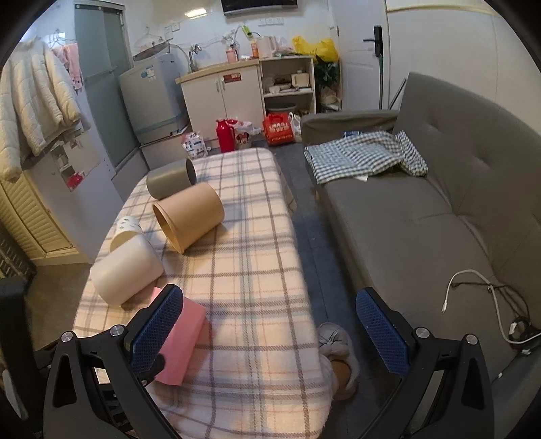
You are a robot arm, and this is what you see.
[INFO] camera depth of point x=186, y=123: 1.779 m
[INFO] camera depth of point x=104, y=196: 1.189 m
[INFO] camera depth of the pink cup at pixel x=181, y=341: 0.172 m
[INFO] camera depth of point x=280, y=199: 0.372 m
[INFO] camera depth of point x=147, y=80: 1.241 m
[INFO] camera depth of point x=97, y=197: 1.109 m
